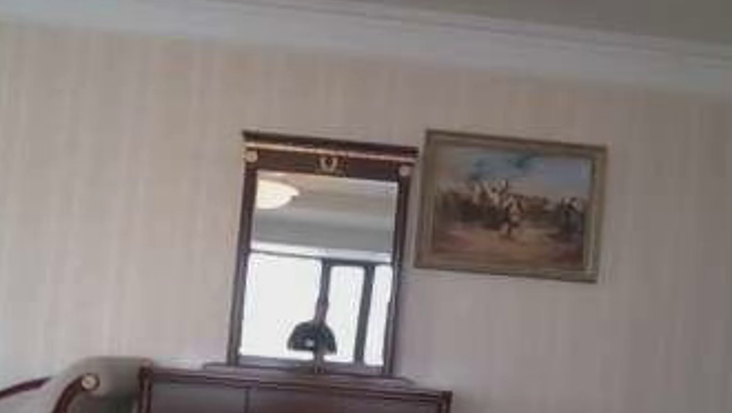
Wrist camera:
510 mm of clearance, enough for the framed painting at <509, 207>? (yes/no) No.
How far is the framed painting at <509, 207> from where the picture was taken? About 3802 mm.
